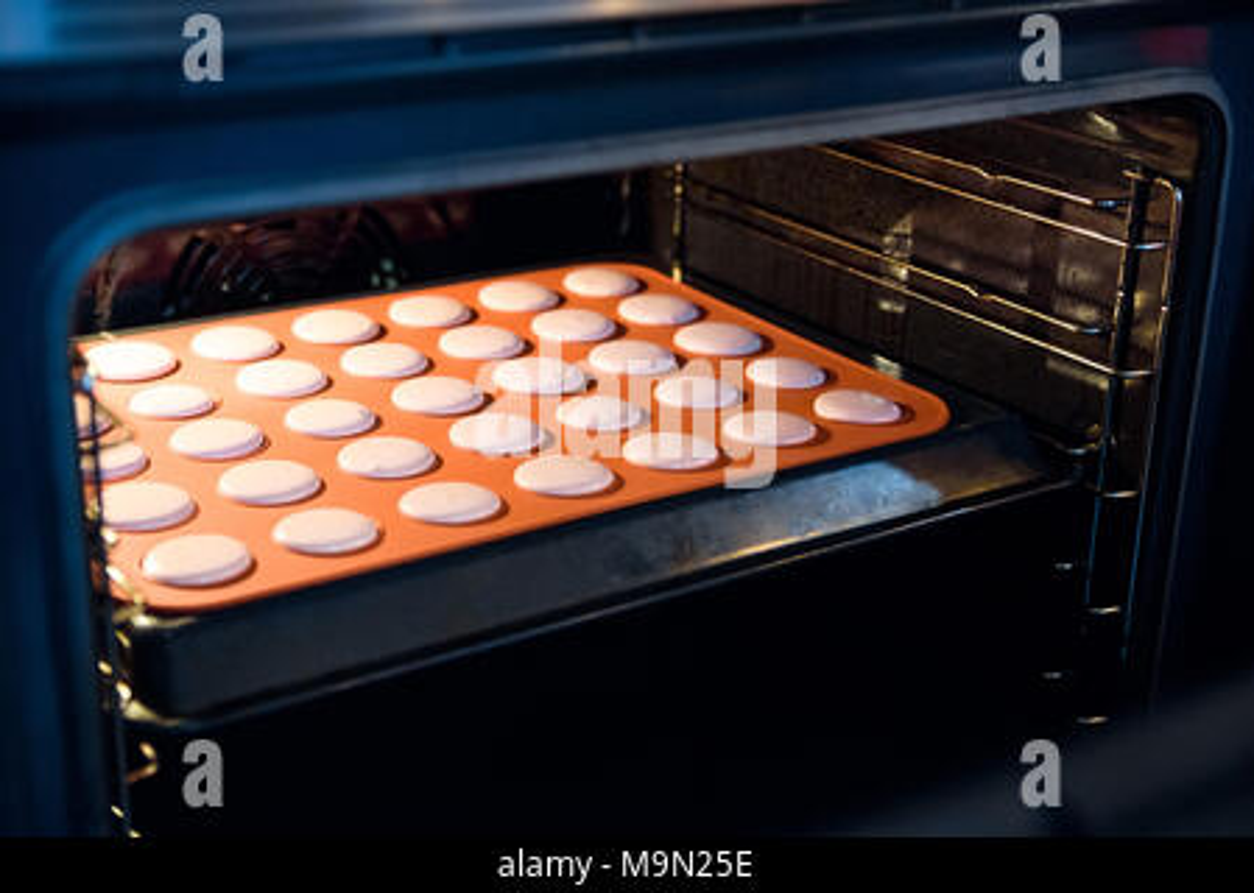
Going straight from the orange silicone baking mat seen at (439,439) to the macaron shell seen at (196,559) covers 16.0 centimeters.
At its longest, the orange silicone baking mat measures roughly 34.4 centimeters.
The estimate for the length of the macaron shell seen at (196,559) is 4.3 centimeters.
